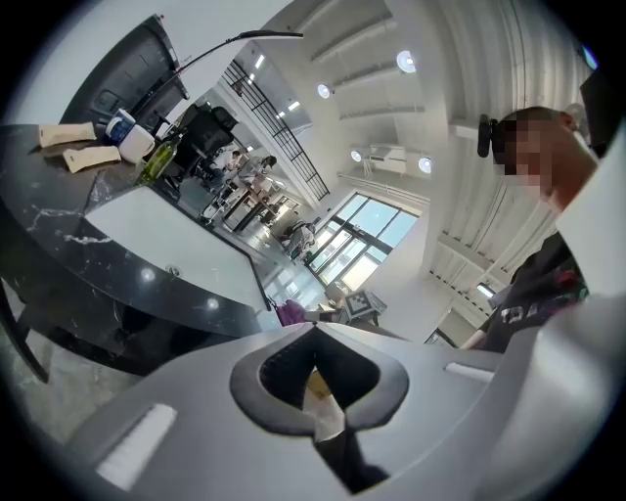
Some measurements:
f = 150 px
> Please report the distance between the lens and the spot at [409, 185].
4.10 meters
> Give the depth of the spot at [326, 152] relative to the camera.
5.37 meters
> Camera distance of the spot at [218, 333]?
0.18 meters
